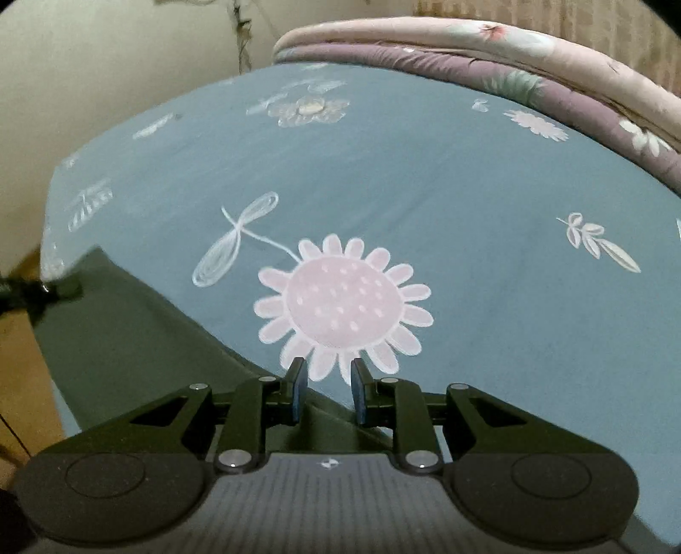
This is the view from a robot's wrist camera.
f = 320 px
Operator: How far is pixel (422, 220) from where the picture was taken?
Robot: Its depth is about 31.0cm.
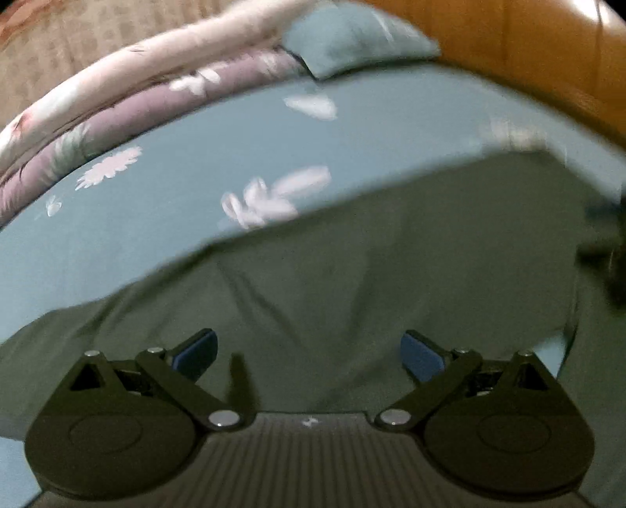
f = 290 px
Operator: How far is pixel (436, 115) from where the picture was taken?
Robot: Its depth is about 41.0cm.
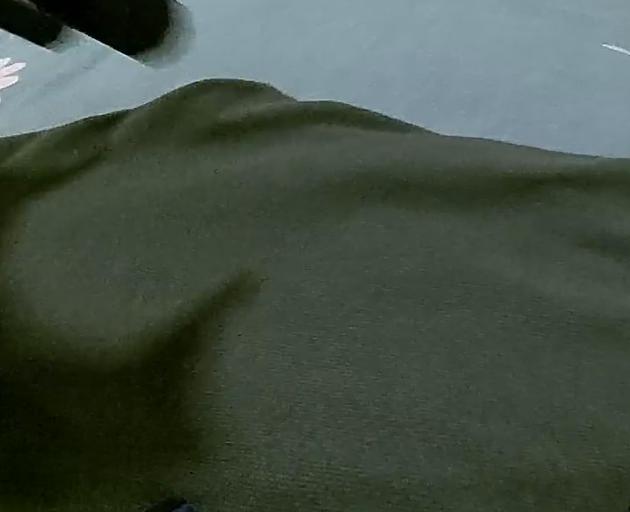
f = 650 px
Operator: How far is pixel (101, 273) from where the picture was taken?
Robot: Its depth is about 20.9cm.
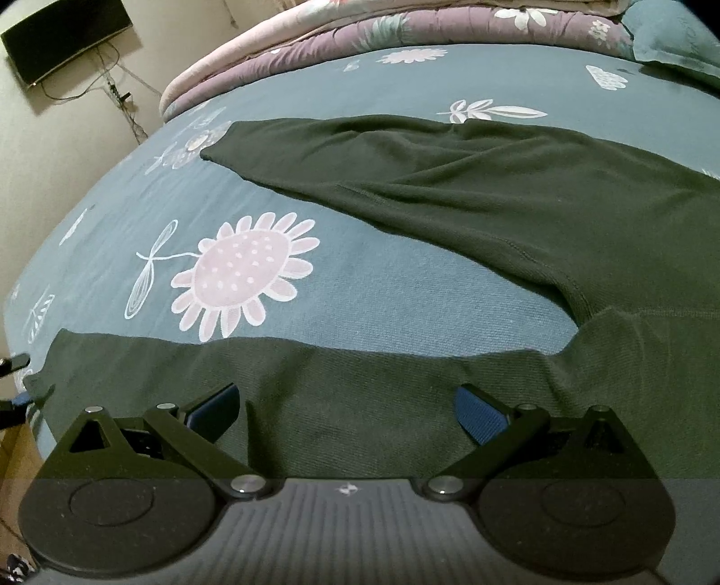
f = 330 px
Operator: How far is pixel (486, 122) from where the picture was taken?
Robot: Its depth is about 26.8cm.
